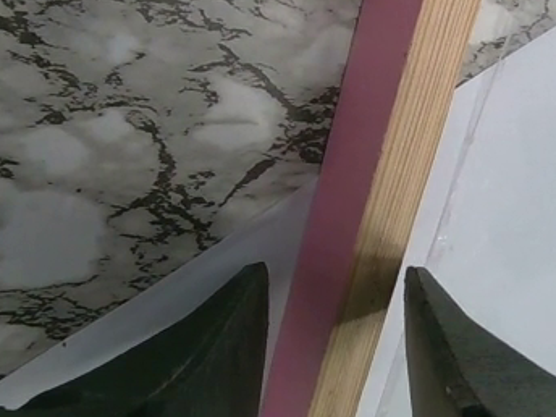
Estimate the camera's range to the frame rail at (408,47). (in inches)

Roughly 4.9 inches from the viewpoint.

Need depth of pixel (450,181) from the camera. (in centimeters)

I'd estimate 17.0 centimeters.

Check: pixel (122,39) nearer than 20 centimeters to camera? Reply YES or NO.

YES

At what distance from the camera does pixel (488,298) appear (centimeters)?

About 20.0 centimeters.

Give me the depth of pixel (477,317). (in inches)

It's roughly 8.0 inches from the lens.

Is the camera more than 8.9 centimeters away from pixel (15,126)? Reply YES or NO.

YES

